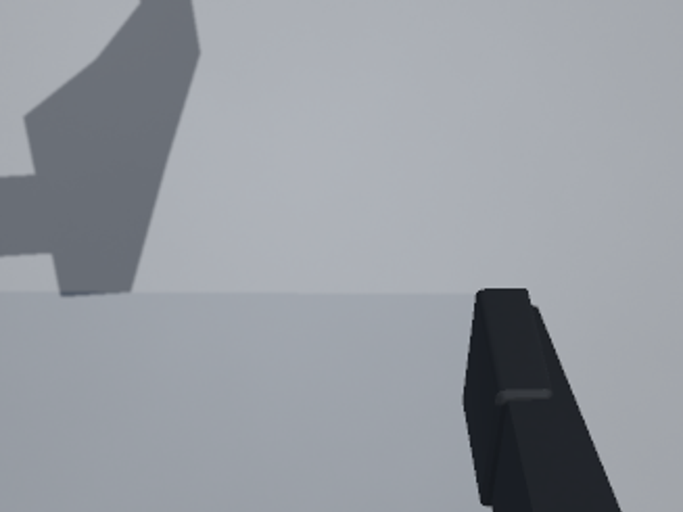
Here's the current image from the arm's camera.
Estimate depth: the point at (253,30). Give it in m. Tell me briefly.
Looks like 0.278 m.
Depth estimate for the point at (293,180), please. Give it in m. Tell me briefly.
Roughly 0.287 m from the viewpoint.
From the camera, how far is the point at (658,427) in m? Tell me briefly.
Depth: 0.314 m.
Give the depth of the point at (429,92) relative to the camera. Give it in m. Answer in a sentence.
I'd say 0.288 m.
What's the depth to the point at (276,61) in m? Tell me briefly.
Roughly 0.281 m.
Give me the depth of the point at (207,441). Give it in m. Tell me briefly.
Around 0.296 m.
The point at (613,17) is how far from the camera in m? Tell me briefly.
Around 0.291 m.
